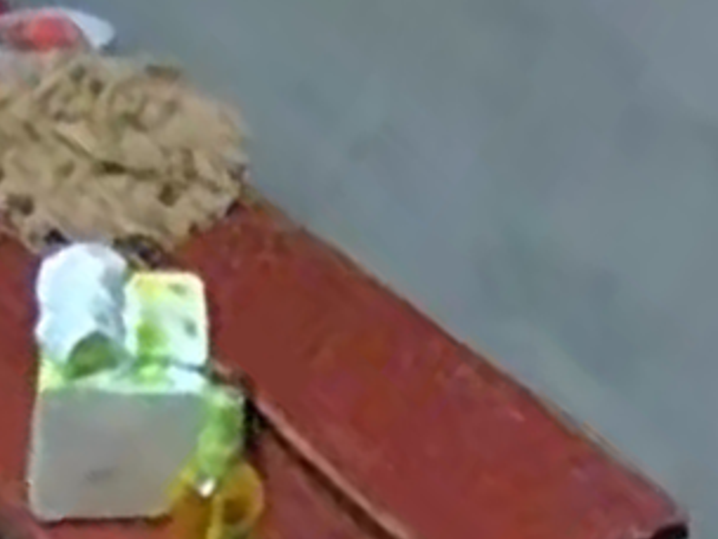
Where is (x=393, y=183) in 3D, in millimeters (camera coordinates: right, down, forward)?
(30, -76, 1621)

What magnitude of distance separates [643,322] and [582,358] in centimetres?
8.1

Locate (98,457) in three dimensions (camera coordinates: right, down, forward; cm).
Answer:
(-14.3, 10.3, 102.4)

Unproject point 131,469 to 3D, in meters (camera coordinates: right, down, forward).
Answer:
(-0.125, 0.110, 1.024)

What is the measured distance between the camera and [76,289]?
41.26 inches

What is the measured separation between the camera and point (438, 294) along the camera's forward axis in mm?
1585

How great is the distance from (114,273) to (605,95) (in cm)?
46.2

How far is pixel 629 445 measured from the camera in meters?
1.37

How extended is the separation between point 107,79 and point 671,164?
1.408 feet

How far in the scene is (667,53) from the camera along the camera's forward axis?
4.287 ft

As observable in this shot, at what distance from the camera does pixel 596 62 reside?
4.571 ft

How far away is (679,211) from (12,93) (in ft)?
1.63

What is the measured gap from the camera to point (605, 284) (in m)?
1.40

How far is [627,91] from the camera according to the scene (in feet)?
4.46

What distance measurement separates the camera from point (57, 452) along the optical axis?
40.48 inches

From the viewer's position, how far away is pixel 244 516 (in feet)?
3.20
